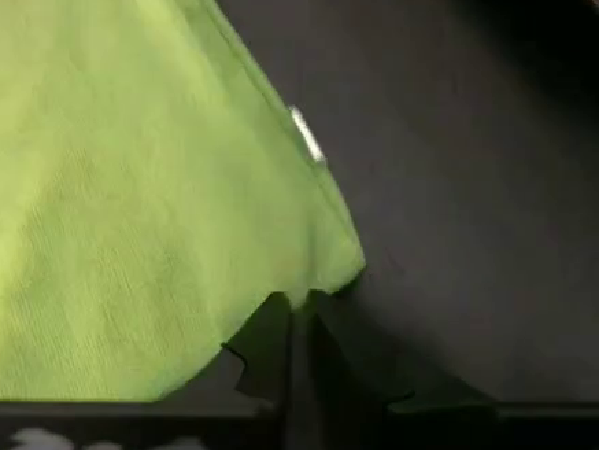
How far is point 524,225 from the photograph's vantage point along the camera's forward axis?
0.146 m

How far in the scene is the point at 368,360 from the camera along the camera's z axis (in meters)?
0.071

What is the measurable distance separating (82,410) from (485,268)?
134mm

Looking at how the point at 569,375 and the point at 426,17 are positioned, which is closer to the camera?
the point at 569,375

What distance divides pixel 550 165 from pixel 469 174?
0.078 feet

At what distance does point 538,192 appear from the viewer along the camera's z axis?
0.148m

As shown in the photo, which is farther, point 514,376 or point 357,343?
point 514,376

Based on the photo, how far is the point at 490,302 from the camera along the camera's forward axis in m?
0.142

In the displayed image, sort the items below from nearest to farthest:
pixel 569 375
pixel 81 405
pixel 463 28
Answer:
pixel 81 405 → pixel 569 375 → pixel 463 28

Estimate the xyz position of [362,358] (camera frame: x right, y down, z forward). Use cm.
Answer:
(1.0, 2.1, 7.1)

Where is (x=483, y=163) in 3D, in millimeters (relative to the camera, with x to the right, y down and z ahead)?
(60, -20, 153)

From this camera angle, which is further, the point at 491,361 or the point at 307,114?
the point at 307,114

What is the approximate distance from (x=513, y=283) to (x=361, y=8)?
116 mm

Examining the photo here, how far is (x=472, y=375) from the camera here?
0.138m

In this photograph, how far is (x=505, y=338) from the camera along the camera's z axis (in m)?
0.138

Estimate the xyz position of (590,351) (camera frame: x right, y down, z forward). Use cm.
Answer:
(8.2, 3.6, 13.4)

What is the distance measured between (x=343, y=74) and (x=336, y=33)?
0.75 inches

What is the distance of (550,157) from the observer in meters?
0.150

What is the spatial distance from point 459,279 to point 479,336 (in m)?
0.018

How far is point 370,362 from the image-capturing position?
70 mm

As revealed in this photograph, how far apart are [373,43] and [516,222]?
83 millimetres

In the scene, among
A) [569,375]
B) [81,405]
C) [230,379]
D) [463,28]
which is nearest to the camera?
[81,405]

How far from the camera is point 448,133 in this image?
0.158 m
